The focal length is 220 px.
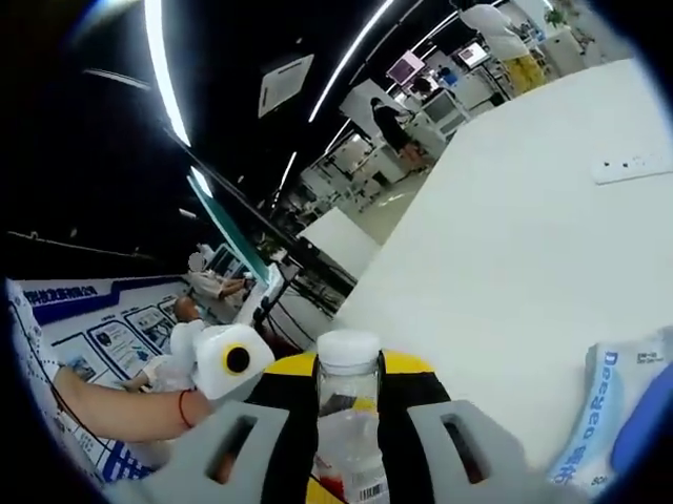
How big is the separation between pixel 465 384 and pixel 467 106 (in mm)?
5071

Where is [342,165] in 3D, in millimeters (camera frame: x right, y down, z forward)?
(-121, -2216, 5161)

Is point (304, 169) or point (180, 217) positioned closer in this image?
point (180, 217)

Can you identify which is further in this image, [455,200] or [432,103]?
[432,103]

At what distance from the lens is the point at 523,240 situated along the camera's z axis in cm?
20.0

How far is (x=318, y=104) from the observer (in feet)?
13.64

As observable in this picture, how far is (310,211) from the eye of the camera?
5.29 m

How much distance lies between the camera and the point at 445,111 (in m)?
2.00

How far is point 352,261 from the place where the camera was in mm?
1947

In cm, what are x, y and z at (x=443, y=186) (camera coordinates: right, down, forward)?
(23.1, -16.5, 48.0)

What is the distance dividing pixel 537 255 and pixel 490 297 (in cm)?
7.2

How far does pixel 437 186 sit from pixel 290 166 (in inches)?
209.01

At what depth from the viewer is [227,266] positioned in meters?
4.32

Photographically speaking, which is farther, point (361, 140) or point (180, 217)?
point (361, 140)

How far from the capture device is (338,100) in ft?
15.29

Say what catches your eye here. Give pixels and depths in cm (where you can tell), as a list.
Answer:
- table (526, 231): 20.3 cm
- blue-and-white tissue pack (615, 416)
- white power strip (634, 166)

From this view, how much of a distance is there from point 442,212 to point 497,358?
31.8cm

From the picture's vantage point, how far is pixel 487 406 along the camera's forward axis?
12.0cm
